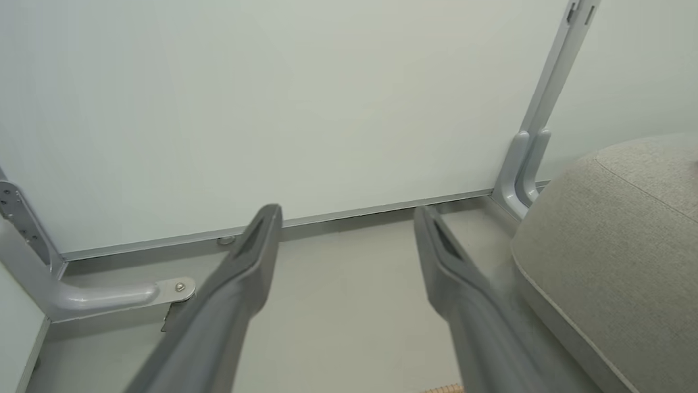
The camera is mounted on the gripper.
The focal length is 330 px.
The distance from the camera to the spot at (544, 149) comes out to 79.7 cm.
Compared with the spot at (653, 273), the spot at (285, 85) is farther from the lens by 12.9 cm.
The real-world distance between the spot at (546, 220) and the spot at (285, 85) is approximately 45.6 cm.
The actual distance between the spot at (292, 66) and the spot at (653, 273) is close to 54.0 cm.
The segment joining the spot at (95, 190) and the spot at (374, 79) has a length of 48.5 cm.
